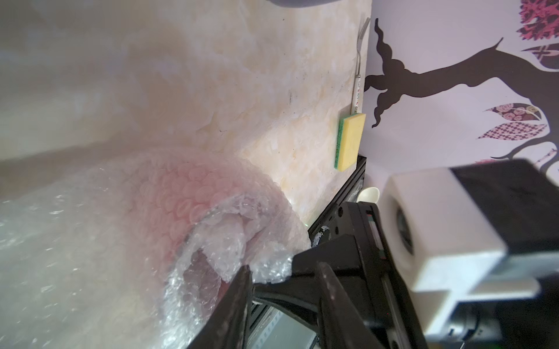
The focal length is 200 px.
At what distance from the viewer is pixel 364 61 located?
0.447 metres

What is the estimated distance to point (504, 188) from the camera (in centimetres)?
6.5

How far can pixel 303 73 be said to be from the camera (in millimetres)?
285

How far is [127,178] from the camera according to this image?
0.145 metres

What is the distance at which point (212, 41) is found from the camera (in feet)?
0.568

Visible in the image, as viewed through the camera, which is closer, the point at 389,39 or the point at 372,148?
the point at 389,39

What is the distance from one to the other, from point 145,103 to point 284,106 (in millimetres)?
169

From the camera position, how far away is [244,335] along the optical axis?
82 millimetres

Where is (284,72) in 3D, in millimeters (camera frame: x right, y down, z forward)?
(4, -117, 253)

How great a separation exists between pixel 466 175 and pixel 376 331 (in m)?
0.097

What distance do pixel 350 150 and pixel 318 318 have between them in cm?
40.1

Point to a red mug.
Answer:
[187,196]

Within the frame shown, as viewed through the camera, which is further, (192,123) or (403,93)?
(403,93)

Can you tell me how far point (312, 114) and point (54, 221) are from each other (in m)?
0.310

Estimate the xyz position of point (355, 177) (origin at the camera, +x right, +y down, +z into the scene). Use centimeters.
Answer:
(23.2, 2.1, 60.4)

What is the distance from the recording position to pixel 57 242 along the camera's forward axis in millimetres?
126

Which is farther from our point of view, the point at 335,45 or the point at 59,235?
the point at 335,45

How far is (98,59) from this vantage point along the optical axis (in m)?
0.121
